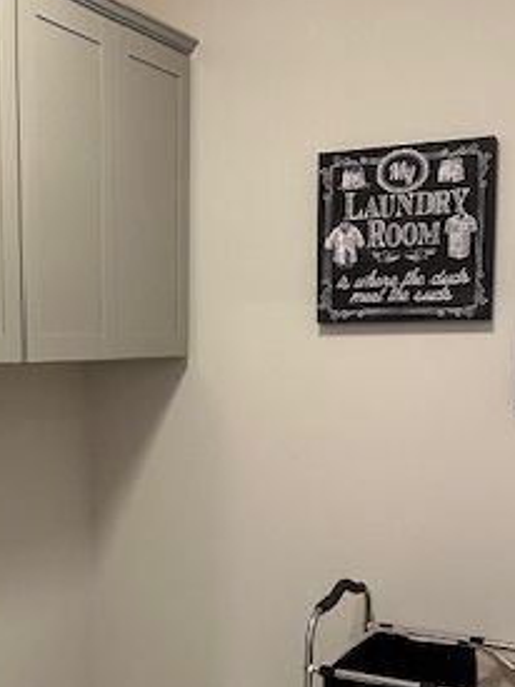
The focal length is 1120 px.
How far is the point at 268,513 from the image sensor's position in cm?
304

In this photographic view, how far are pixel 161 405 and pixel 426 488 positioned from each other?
2.56 feet

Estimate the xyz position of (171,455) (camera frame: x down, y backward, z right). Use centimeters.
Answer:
(32, -315, -24)

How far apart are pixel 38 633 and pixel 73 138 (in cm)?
133

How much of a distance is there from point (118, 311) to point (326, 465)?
2.26ft

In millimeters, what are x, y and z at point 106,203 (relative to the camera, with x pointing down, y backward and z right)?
(-333, -2709, -364)

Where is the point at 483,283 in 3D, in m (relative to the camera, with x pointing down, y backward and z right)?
(-0.14, -2.78, 0.53)

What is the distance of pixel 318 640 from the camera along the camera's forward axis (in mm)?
2964

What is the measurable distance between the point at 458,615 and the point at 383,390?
0.59 meters

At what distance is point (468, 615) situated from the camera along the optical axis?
2.82 m

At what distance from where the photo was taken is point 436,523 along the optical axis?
285 cm

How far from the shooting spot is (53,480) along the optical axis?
307 centimetres

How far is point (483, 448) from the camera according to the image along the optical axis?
2804 millimetres

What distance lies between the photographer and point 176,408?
10.3 ft

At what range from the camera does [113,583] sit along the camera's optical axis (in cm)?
323

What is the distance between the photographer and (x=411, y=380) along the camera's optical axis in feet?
9.41

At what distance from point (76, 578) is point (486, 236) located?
146 centimetres

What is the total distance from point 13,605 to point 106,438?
59 cm
